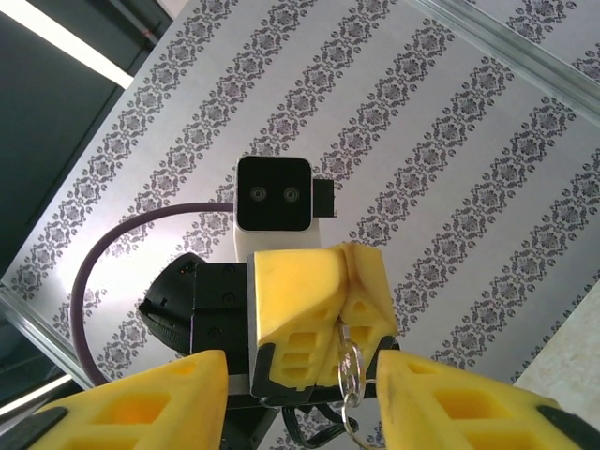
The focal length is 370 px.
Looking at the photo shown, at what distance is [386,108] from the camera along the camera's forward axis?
0.726m

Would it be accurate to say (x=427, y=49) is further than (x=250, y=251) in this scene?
Yes

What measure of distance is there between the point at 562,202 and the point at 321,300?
0.750m

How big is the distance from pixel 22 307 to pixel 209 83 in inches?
25.42

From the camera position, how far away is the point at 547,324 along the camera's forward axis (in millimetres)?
678

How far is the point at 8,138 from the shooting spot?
7.598 ft

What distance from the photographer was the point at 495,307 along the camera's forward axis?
0.692m

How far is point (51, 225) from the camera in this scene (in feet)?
2.656

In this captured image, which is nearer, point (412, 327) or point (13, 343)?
point (412, 327)

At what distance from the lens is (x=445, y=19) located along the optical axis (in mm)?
711

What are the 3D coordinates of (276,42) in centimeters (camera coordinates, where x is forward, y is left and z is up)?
(75.3, 5.0, 38.3)

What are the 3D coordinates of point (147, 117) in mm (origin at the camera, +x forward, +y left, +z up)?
(783, 326, 238)

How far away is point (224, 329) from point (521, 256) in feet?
2.243

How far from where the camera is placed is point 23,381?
3.144 m

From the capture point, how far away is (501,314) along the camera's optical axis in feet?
2.264

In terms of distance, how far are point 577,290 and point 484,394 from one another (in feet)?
2.535

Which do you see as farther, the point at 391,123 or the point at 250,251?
the point at 391,123
